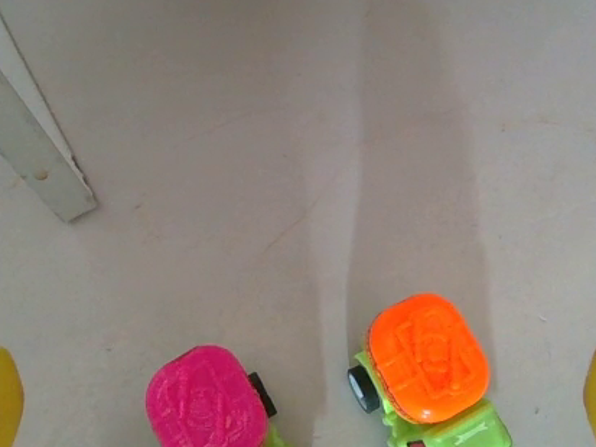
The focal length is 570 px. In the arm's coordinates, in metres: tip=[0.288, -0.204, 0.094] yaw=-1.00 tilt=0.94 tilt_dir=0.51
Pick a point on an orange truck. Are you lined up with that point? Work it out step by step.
Orange truck: at (429, 374)
Where the gripper would land if it went straight down: (281, 412)
Offset right in the image ≈ 0.033 m
Offset up in the image ≈ 0.006 m
Image right, in the arm's axes = (cos(yaw), sin(yaw)) = (cos(-1.00), sin(-1.00)) = (0.540, -0.841)
Image up, in the arm's axes = (-sin(yaw), cos(yaw)) = (0.841, 0.540)
Move = offset right * image right + offset up * image up = 0.033 * (0.540, -0.841) + 0.006 * (0.841, 0.540) = (0.023, -0.025) m
Target = tip + move = (0.288, -0.204) + (0.023, -0.025) = (0.311, -0.229) m
Distance to move = sqrt(0.023^2 + (-0.025)^2) = 0.034 m
Lined up (within 0.02 m)? 0.034 >= 0.02, so no
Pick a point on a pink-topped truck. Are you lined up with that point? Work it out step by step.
Pink-topped truck: at (212, 417)
Where the gripper would land if it went straight down: (281, 412)
Offset right in the image ≈ -0.017 m
Offset up in the image ≈ -0.003 m
Image right, in the arm's axes = (cos(yaw), sin(yaw)) = (cos(-1.00), sin(-1.00)) = (0.540, -0.841)
Image up, in the arm's axes = (-sin(yaw), cos(yaw)) = (0.841, 0.540)
Move = offset right * image right + offset up * image up = -0.017 * (0.540, -0.841) + (-0.003) * (0.841, 0.540) = (-0.012, 0.013) m
Target = tip + move = (0.288, -0.204) + (-0.012, 0.013) = (0.276, -0.191) m
Distance to move = sqrt((-0.012)^2 + 0.013^2) = 0.018 m
Lined up (within 0.02 m)? 0.018 < 0.02, so yes
